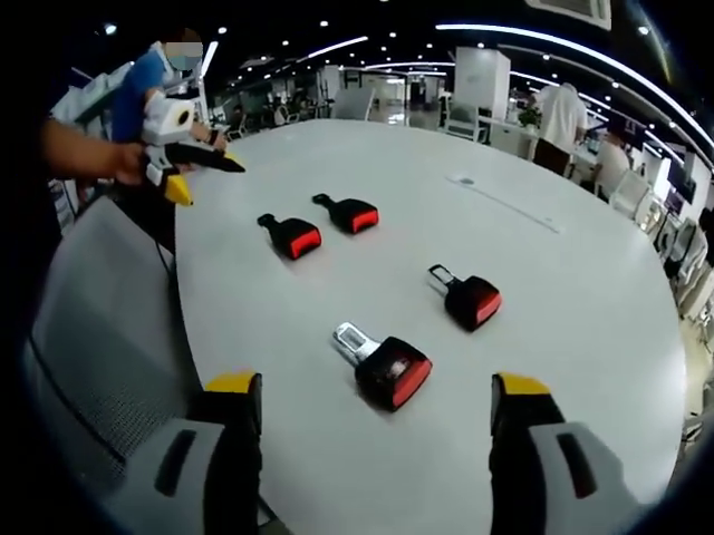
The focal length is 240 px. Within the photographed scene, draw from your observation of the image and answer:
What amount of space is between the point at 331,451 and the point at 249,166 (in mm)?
802

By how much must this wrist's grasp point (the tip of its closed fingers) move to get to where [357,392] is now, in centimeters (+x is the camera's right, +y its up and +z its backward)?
(-1.1, -3.7, -5.0)

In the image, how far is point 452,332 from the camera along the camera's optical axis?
215 millimetres

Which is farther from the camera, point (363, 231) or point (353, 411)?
point (363, 231)

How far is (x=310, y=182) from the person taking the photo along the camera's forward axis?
1.628 ft

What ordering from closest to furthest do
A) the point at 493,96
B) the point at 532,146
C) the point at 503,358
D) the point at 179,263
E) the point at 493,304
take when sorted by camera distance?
the point at 503,358 → the point at 493,304 → the point at 179,263 → the point at 532,146 → the point at 493,96

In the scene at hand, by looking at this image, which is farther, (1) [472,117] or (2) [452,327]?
(1) [472,117]

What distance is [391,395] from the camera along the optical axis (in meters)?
0.15

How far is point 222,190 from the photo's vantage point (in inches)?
20.71

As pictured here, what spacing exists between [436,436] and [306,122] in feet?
6.46

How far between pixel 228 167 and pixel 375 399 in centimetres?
35.0

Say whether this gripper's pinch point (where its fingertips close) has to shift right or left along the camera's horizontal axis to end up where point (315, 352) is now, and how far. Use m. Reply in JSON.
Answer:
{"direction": "left", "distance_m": 0.050}

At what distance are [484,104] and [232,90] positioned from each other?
5.74m

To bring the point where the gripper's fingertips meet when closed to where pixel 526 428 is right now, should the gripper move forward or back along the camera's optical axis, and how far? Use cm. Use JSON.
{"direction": "back", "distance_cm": 7.1}

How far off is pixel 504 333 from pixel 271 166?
0.72m

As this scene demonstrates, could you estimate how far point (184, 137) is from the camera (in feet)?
0.75

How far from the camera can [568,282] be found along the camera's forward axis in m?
0.26

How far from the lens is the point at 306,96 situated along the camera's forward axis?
468.9cm

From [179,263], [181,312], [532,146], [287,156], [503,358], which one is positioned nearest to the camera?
[503,358]

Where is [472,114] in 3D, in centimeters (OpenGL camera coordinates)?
(130.3, 193.9, -218.6)

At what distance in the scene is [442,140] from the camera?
86.8 cm

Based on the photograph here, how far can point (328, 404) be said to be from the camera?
16.8 centimetres

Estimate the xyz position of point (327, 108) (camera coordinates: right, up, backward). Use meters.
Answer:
(-0.893, 3.801, -4.450)

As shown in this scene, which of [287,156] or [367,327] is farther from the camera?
[287,156]

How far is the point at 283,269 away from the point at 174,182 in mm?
184

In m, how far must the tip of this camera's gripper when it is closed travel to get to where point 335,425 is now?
0.07

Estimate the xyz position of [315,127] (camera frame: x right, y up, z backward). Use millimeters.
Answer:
(-306, 873, -1203)
